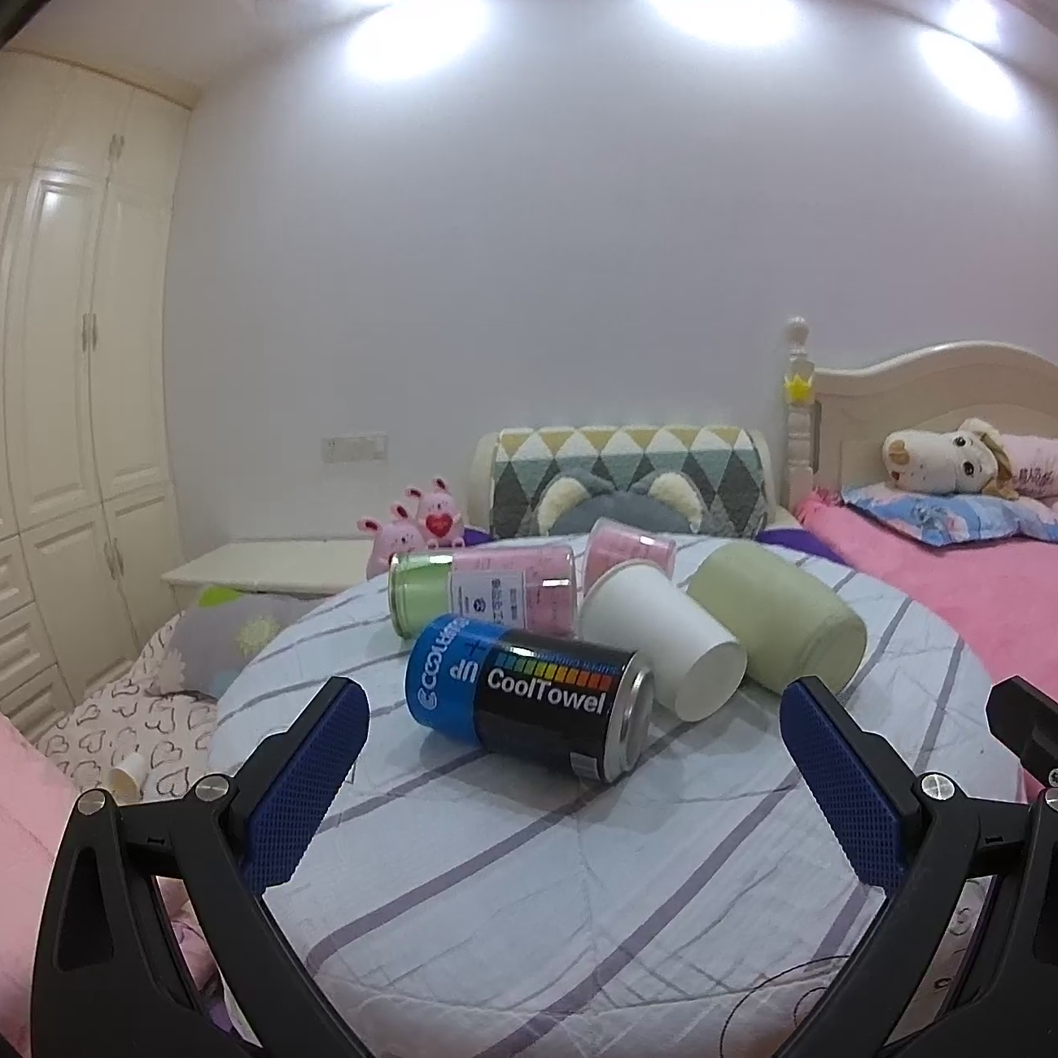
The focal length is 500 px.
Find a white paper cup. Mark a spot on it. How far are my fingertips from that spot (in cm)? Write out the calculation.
Where the fingertips would meet: at (570, 665), depth ≈ 13.1 cm
White paper cup: at (660, 637), depth ≈ 25.9 cm
Ahead = object depth - fingertip depth = 25.9 - 13.1 = 12.8 cm
Right of the fingertips ≈ 4.7 cm
Down from the fingertips ≈ 2.0 cm
Distance = √(ahead² + right² + down²) = √(12.8² + 4.7² + 2.0²) = 13.8 cm
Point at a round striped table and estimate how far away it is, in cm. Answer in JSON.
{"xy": [583, 880], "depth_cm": 16.0}
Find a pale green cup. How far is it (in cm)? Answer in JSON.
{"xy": [778, 629], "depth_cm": 25.7}
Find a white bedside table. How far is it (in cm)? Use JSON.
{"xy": [273, 562], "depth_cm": 136.6}
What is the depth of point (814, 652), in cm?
23.9
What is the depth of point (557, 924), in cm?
13.9
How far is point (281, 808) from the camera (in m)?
0.066
